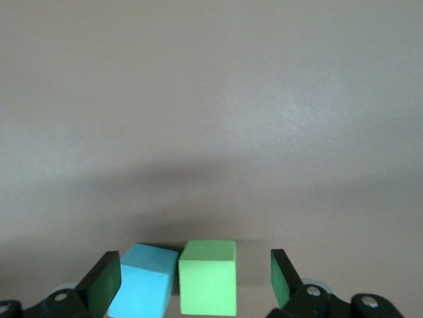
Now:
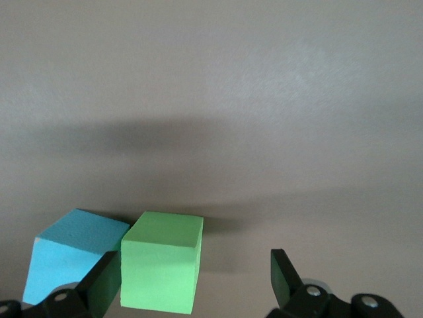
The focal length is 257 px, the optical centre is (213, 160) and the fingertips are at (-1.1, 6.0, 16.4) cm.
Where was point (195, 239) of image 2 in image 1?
[232, 255]
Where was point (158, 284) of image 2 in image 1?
[208, 293]
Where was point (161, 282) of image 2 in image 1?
[210, 291]
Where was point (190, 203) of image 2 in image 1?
[224, 231]
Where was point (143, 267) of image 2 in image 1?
[196, 281]
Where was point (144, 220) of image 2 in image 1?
[191, 246]
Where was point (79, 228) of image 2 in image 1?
[144, 257]
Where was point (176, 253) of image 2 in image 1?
[219, 267]
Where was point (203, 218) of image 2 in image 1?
[235, 241]
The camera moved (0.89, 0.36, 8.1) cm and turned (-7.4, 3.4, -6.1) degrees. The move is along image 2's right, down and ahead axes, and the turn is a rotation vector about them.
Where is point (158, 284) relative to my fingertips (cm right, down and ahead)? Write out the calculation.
Match in image 1: (208, 293)
Lens distortion: small
Without the rotation = (208, 293) rotated by (7.4, -3.4, 6.1) degrees = (182, 252)
Disparity in y = 252 - 284 = -32 px
Pixels from centre = 252 - 160 = 92 px
Depth = (focal length × move down - pixels from centre × move ahead) / disparity = (257 × 0.36 - 92 × 8.1) / (-32) = (92.52 - 745.2) / (-32) = -652.68 / (-32) = 20.4 cm
Right of the camera ≈ -4.3 cm
Down from the camera ≈ 10.0 cm
From the fingertips = (right, down, depth) - fingertips = (-4.3, 10.0, 20.4) - (-1.1, 6.0, 16.4) = (-3.2, 4.0, 4.0) cm
Between the fingers? no
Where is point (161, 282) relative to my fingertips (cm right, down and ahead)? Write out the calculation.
Match in image 1: (210, 291)
Lens distortion: small
Without the rotation = (210, 291) rotated by (7.4, -3.4, 6.1) degrees = (184, 250)
Disparity in y = 250 - 282 = -32 px
Pixels from centre = 250 - 160 = 90 px
Depth = (focal length × move down - pixels from centre × move ahead) / disparity = (257 × 0.36 - 90 × 8.1) / (-32) = (92.52 - 729) / (-32) = -636.48 / (-32) = 19.9 cm
Right of the camera ≈ -4.0 cm
Down from the camera ≈ 9.6 cm
From the fingertips = (right, down, depth) - fingertips = (-4.0, 9.6, 19.9) - (-1.1, 6.0, 16.4) = (-2.9, 3.6, 3.5) cm
Between the fingers? no
